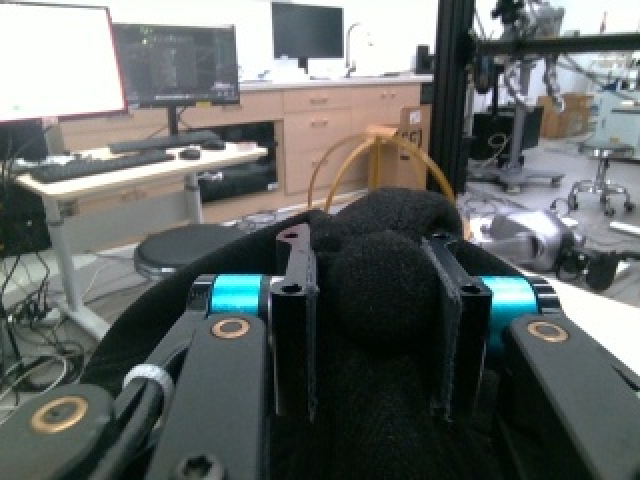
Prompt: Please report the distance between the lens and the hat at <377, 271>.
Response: It's about 8.9 centimetres away.

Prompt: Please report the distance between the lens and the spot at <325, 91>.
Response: It's about 296.7 centimetres away.

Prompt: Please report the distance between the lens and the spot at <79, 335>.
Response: It's about 161.2 centimetres away.

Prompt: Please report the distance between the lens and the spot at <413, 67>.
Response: It's about 390.3 centimetres away.

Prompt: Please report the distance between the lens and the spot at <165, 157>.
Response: It's about 150.3 centimetres away.

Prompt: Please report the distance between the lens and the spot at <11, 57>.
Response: It's about 131.8 centimetres away.

